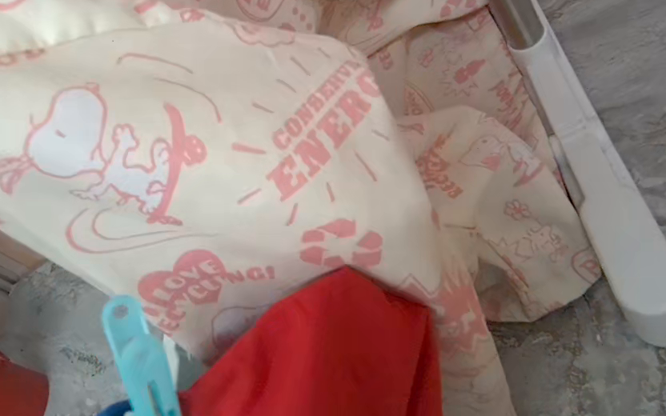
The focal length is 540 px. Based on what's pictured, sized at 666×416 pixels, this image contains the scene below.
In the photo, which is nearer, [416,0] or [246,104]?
[246,104]

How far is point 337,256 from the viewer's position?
19.3cm

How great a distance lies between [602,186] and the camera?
35.8 cm

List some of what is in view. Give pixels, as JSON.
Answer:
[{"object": "pale blue clothespin", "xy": [146, 388]}]

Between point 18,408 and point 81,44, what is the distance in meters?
0.64

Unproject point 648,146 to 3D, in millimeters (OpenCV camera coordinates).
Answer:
(200, -39, 402)

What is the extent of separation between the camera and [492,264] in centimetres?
38.3

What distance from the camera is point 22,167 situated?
0.15 metres

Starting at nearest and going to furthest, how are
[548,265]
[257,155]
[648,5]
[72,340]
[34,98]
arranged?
[34,98], [257,155], [548,265], [648,5], [72,340]

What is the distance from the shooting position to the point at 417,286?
0.21m

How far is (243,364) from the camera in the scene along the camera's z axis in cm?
18.0

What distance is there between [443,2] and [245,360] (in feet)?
1.01

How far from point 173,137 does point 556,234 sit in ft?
0.95

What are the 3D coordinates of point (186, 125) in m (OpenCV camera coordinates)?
(-0.048, -0.025, 0.165)

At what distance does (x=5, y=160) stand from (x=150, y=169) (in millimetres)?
45

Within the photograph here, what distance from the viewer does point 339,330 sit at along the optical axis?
0.605 feet

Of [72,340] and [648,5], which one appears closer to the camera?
[648,5]

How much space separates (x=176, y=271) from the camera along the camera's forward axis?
0.19 metres
